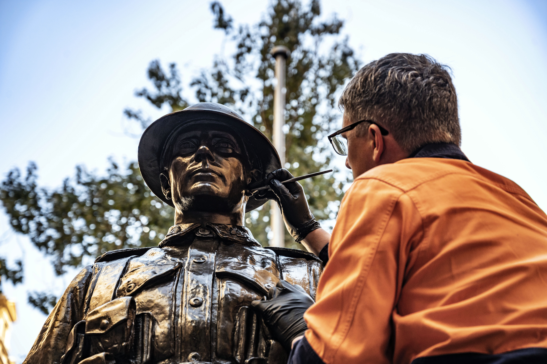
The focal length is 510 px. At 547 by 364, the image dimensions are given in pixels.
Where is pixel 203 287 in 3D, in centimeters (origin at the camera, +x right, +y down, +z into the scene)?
(-37, 55, 267)

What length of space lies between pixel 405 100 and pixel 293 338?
1145 mm

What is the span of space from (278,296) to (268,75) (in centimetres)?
938

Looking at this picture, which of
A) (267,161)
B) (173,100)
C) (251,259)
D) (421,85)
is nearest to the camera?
(421,85)

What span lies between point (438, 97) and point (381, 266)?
819mm

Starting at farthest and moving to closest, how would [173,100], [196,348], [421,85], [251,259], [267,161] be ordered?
[173,100] > [267,161] > [251,259] > [196,348] > [421,85]

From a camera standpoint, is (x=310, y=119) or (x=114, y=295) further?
(x=310, y=119)

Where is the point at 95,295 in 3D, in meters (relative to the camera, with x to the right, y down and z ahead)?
(-0.97, 0.62, 2.79)

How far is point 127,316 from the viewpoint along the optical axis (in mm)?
2482

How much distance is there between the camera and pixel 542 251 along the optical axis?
1618 millimetres

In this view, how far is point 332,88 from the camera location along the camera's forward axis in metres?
11.6

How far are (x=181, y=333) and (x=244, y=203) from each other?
1194 millimetres

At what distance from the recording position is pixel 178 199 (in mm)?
3375

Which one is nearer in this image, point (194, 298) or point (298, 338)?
point (298, 338)

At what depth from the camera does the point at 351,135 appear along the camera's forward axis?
2168 millimetres

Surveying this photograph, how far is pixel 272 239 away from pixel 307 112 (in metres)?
4.43

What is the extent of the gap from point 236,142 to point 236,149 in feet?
0.19

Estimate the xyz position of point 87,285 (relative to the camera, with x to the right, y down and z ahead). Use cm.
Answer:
(-106, 59, 290)

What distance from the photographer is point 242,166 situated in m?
3.48

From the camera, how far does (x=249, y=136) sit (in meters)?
3.55

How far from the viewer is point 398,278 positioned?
160 centimetres

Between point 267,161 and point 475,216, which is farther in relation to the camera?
point 267,161

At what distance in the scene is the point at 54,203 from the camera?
9.48 m
